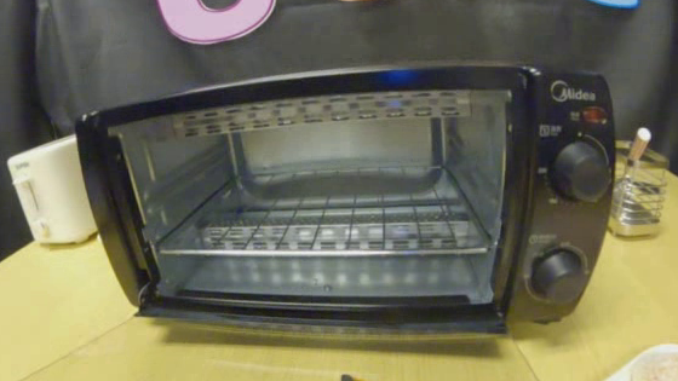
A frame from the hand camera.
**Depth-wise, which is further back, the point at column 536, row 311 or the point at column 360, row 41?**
point at column 360, row 41

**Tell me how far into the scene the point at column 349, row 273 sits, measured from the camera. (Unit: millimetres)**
300

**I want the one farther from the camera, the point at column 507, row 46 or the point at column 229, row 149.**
point at column 507, row 46

